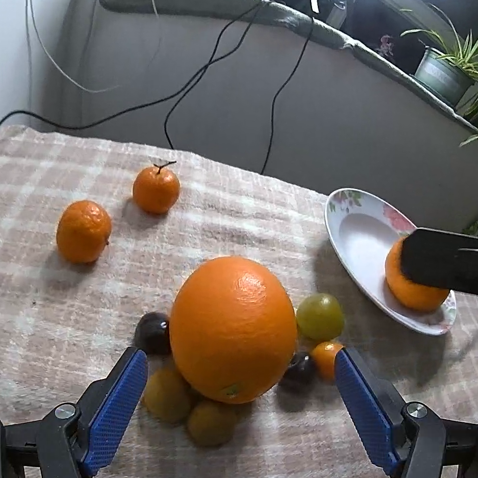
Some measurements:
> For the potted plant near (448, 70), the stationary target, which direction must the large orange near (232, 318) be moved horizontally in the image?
Right
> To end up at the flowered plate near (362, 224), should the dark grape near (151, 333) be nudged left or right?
Right
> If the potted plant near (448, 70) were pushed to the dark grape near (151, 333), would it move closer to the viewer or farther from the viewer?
Closer
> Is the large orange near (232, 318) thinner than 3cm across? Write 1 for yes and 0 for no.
0
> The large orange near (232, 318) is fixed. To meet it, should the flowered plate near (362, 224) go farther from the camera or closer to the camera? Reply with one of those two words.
Closer
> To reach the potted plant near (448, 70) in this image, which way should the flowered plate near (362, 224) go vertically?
Up
